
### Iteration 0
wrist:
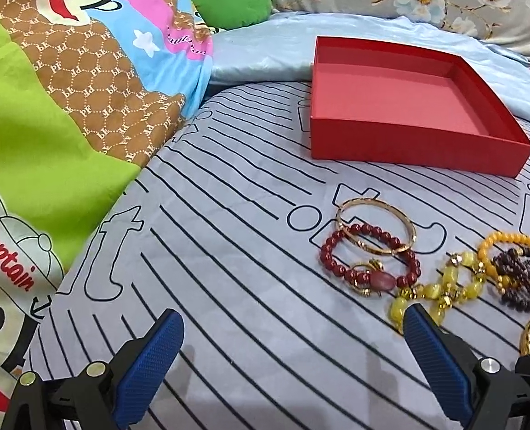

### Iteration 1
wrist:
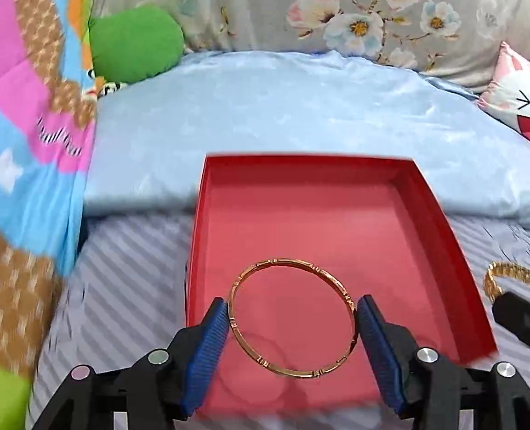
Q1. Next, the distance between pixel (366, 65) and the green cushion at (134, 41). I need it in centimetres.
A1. 76.9 centimeters.


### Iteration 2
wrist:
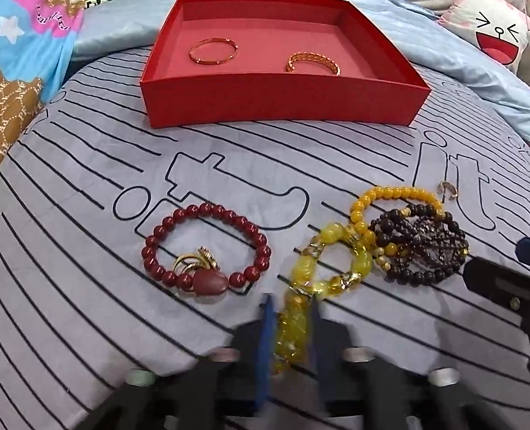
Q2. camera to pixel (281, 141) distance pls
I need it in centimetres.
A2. 20.4 centimeters.


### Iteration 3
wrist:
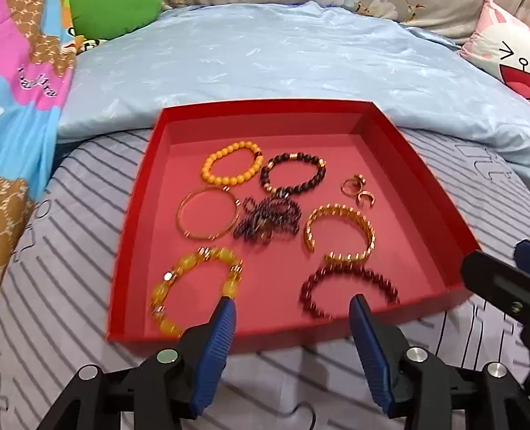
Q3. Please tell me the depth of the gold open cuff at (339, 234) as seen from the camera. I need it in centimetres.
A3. 22.5 centimeters.

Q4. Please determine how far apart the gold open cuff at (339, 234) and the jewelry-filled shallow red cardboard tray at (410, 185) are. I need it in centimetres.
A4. 8.8 centimeters.

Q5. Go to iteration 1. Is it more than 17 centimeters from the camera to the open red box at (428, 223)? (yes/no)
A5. Yes.

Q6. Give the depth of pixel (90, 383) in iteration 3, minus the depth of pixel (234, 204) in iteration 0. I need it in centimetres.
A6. -16.8 centimeters.

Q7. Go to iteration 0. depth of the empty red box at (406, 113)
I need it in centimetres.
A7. 29.9 centimeters.

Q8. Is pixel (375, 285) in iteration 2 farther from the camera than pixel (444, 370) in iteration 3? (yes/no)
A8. Yes.

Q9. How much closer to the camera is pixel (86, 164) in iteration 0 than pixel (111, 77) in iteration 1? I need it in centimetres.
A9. 38.6 centimeters.

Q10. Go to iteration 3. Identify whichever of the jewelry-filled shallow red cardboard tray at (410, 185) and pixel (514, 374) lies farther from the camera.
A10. The jewelry-filled shallow red cardboard tray at (410, 185).

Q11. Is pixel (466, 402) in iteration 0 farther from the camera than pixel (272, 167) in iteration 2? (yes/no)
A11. No.

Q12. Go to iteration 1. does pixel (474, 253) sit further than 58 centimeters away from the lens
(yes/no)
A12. No.

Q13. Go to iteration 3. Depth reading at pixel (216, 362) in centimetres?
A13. 8.5 centimeters.

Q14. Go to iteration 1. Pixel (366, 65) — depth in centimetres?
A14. 85.3 centimeters.

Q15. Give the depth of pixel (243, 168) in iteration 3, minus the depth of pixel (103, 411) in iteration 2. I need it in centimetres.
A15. 22.9 centimeters.

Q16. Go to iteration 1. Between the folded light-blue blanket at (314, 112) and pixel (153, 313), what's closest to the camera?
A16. Pixel (153, 313).

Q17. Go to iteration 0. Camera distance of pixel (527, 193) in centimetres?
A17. 19.9 centimeters.

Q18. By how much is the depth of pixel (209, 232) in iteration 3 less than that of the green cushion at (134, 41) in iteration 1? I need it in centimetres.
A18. 44.6 centimeters.

